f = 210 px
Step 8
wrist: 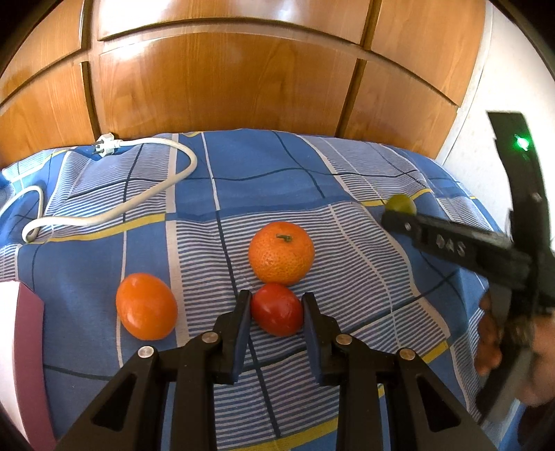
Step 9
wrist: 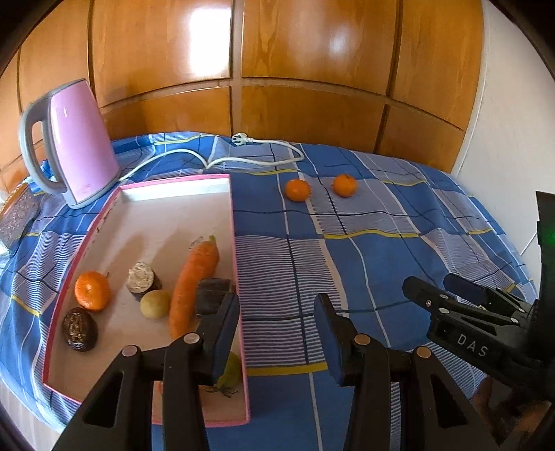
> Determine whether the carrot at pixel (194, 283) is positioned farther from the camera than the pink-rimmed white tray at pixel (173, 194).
no
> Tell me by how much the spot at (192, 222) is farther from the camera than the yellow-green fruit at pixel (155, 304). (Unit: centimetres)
about 10.5 centimetres
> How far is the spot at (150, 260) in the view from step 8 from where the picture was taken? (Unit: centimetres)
about 12.3 centimetres
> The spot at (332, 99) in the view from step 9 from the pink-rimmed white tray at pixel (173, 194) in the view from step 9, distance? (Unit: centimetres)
about 41.7 centimetres
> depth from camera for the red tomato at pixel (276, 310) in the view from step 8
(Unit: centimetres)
about 10.5 centimetres
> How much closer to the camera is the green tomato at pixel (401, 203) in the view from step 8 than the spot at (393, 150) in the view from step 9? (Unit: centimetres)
34.9 centimetres
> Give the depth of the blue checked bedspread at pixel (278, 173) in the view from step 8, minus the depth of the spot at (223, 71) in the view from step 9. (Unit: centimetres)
-14.6 centimetres
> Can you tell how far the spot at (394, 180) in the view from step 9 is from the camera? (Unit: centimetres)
about 39.8 centimetres
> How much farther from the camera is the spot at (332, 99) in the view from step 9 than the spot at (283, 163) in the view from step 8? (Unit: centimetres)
20.4 centimetres
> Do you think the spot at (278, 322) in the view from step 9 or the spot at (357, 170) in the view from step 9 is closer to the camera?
the spot at (278, 322) in the view from step 9
